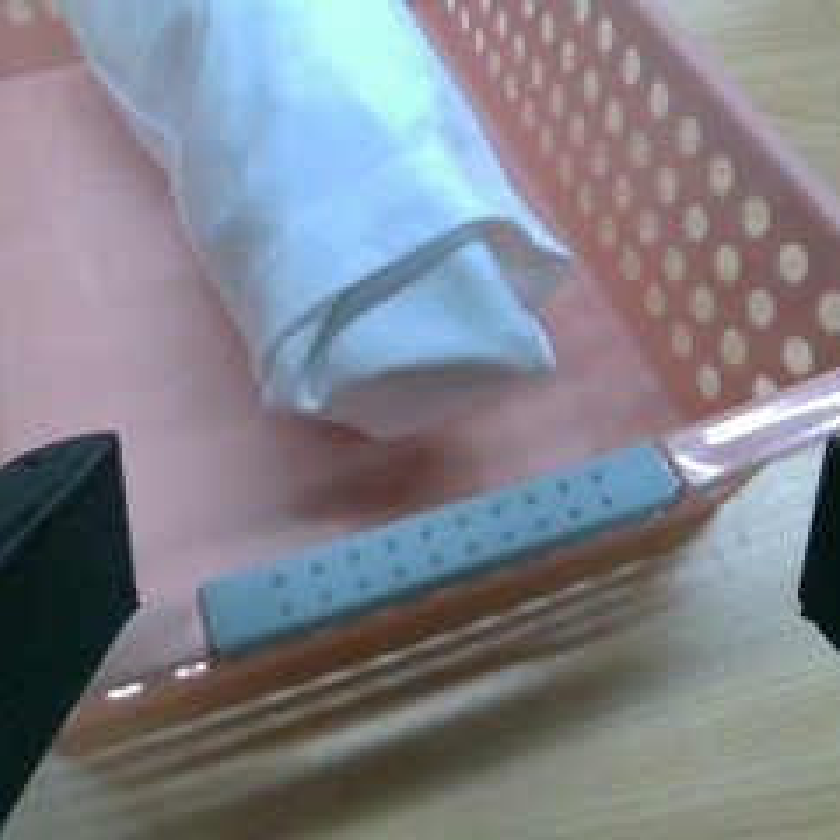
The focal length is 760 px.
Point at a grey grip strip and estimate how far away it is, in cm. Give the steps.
Location: (337, 582)
Endpoints: (208, 624), (671, 475)
Apparent size = √((671 - 208)² + (624 - 475)²) = 486 px
Actual size ≈ 7.8 cm
Distance from the camera = focal length × actual size / apparent size = 760 × 7.8 / 486 = 12.2 cm
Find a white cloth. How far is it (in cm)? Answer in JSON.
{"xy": [379, 253], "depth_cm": 16.7}
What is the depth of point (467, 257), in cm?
16.9
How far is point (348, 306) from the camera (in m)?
0.172
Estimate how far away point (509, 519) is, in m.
0.121
